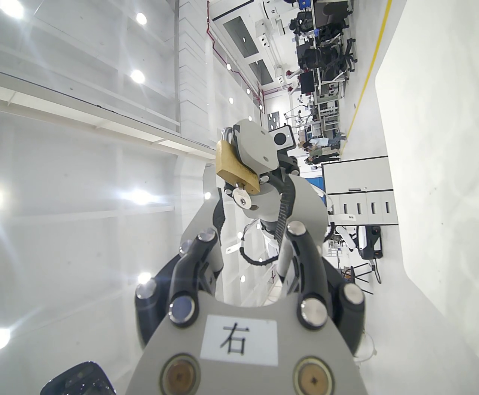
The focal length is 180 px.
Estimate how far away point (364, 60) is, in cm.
278.3
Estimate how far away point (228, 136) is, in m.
0.154
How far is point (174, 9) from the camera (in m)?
4.022
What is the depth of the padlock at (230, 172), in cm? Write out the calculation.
Actual size: about 2.1 cm
Opposite edges: (223, 179), (242, 163)
Apparent size = sqrt((242 - 223)^2 + (179 - 163)^2) = 25 px
Depth = focal length * actual size / apparent size = 180 * 2.1 / 25 = 15.1 cm
